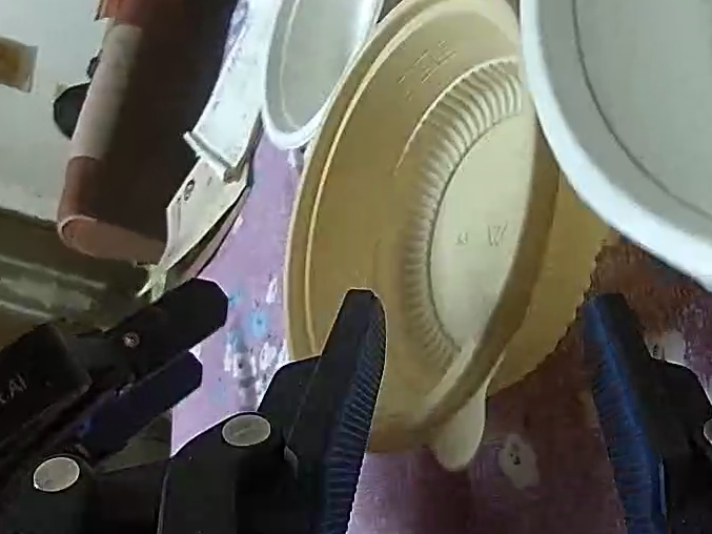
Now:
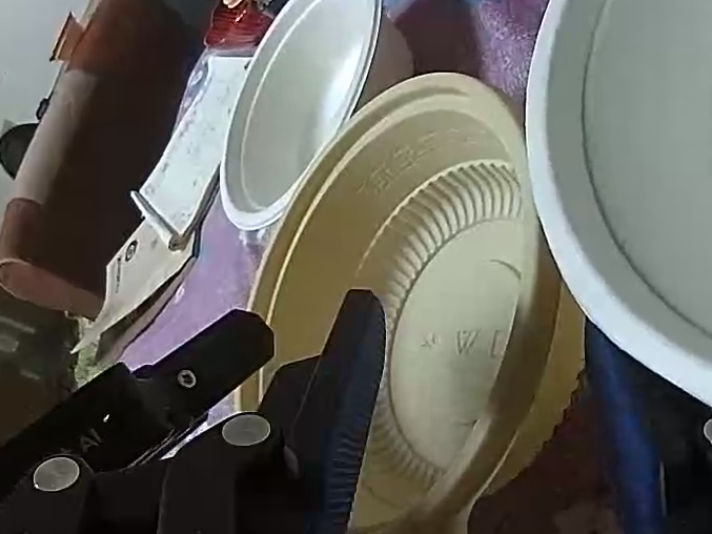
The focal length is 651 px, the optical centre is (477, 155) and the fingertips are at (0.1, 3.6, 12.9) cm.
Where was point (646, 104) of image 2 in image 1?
out of view
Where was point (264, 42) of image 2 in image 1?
out of view
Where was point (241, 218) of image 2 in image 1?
[282, 139]
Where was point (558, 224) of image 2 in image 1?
[555, 115]
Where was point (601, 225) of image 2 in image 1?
[595, 115]
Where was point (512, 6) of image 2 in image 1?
out of view
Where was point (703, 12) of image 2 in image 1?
out of view
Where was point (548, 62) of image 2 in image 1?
out of view
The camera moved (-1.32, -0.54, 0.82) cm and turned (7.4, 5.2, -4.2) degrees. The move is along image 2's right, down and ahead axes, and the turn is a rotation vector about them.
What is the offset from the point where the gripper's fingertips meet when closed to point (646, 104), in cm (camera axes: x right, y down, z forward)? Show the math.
In image 1: out of view, so can't triangulate
Depth ≈ 14.8 cm
Right of the camera = (x − centre x) × depth ÷ focal length = (646 − 477) × 14.8 ÷ 651 = 3.8 cm
Down from the camera = (y − centre y) × depth ÷ focal length = (104 − 155) × 14.8 ÷ 651 = -1.2 cm
From the fingertips = (right, down, depth) − fingertips = (3.8, -1.2, 14.8) − (0.1, 3.6, 12.9) = (3.7, -4.8, 1.9) cm
Between the fingers? no
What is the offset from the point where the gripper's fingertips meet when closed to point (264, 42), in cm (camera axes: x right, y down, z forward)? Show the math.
In image 1: out of view, so can't triangulate
Depth ≈ 33.6 cm
Right of the camera ≈ -11.6 cm
Down from the camera ≈ -6.1 cm
From the fingertips = (right, down, depth) − fingertips = (-11.6, -6.1, 33.6) − (0.1, 3.6, 12.9) = (-11.7, -9.7, 20.7) cm
Between the fingers? no
